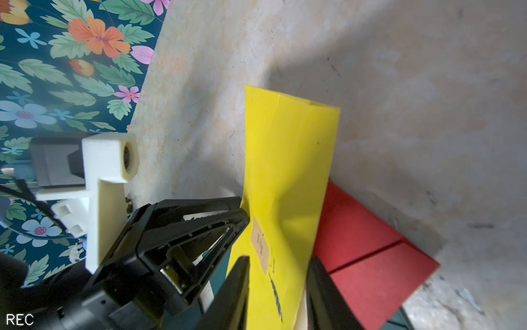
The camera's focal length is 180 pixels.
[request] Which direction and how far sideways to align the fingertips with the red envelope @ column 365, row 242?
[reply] right by 5.8 centimeters
